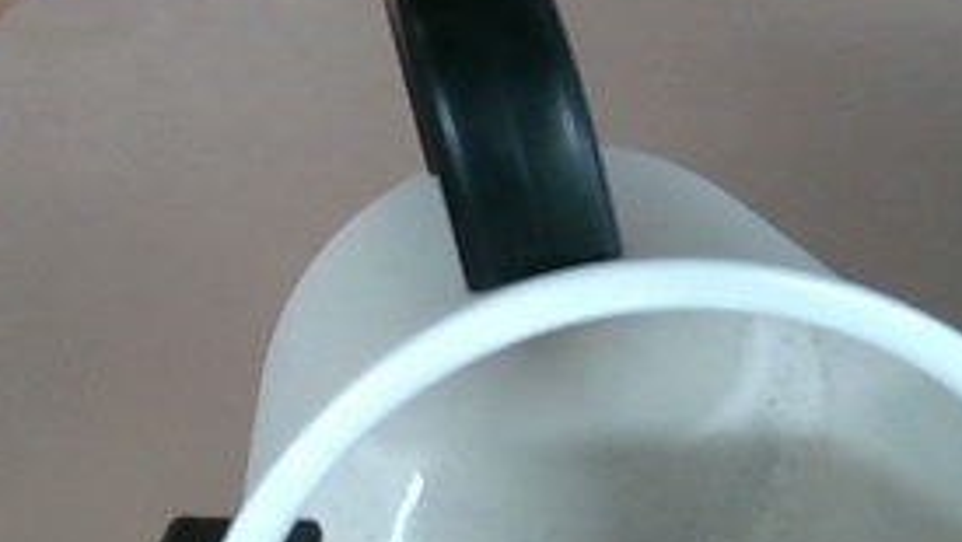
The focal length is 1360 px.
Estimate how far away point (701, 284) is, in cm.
12.2
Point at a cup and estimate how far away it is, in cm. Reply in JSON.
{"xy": [634, 466], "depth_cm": 19.9}
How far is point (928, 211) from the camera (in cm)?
46.2
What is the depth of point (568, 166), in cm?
12.9
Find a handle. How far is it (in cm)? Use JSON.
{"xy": [494, 89], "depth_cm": 13.0}
